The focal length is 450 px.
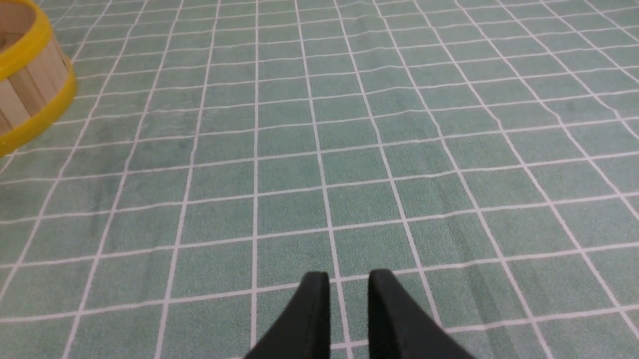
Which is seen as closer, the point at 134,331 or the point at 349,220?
the point at 134,331

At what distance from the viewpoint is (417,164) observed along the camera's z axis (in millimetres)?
323

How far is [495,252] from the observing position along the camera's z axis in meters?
0.263

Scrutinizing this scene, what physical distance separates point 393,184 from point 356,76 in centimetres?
15.0

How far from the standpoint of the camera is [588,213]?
27.9cm

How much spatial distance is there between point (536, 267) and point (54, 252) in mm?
288

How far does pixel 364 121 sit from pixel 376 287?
0.275 m

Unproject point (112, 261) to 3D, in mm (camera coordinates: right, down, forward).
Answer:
(-131, 44, 275)

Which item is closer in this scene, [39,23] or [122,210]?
[122,210]

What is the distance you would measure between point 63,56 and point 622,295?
472mm

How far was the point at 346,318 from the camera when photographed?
0.237 m

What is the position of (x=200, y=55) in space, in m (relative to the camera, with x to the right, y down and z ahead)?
(-0.132, -0.136, 0.467)

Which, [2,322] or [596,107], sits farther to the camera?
[596,107]

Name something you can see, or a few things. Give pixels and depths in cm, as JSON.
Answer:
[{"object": "steamer", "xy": [29, 94], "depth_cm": 36.6}]

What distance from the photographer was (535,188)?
0.298m

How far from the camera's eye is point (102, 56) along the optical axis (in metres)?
0.480

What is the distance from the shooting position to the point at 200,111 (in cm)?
39.1

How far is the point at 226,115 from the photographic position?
1.262 feet
